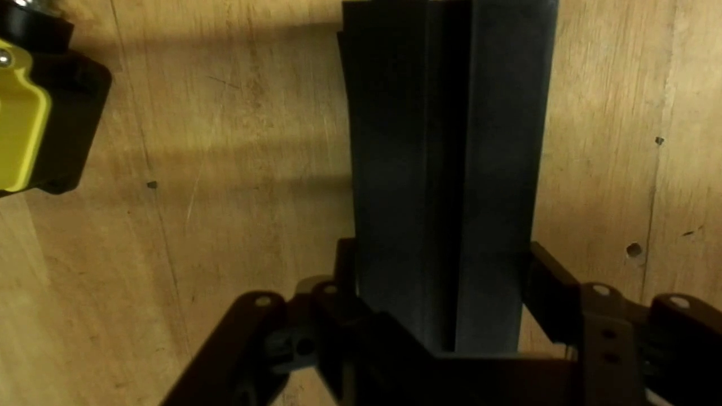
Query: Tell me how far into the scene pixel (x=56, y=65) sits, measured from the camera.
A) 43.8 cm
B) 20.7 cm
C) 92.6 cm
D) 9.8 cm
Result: B) 20.7 cm
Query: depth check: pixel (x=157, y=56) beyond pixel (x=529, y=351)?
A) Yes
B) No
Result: B) No
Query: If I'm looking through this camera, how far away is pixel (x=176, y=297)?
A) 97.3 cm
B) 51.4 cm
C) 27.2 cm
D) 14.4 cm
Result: C) 27.2 cm
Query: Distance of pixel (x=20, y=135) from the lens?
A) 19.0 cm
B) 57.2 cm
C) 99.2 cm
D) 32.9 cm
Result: A) 19.0 cm
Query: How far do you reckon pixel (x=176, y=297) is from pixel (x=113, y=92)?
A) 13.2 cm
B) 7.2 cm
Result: A) 13.2 cm
